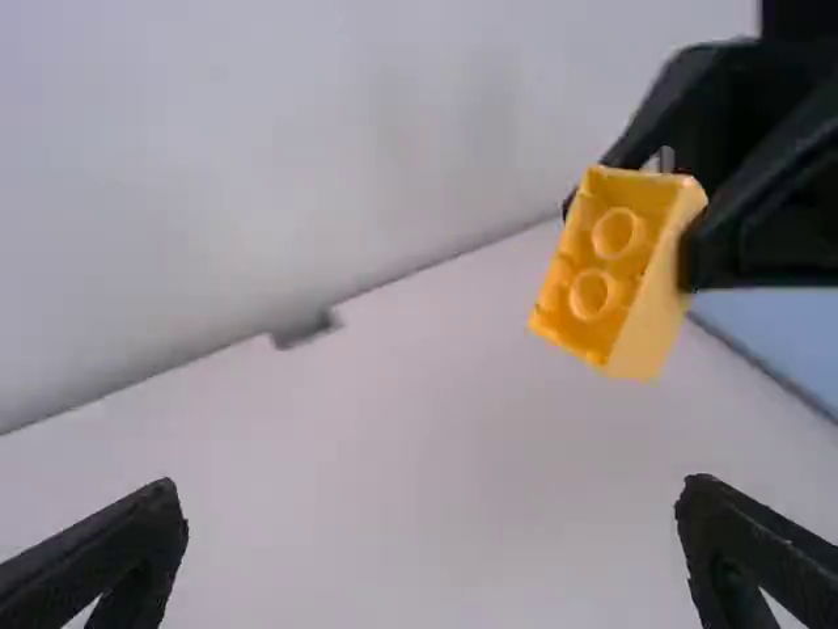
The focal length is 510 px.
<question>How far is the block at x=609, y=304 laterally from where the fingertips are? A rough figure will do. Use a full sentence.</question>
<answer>With respect to the gripper tips, the lateral displacement of the block at x=609, y=304 is 4 cm right.</answer>
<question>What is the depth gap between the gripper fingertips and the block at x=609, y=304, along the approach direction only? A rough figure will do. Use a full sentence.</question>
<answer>The forward distance from the fingertips along the gripper's axis to the block at x=609, y=304 is 4 cm.</answer>
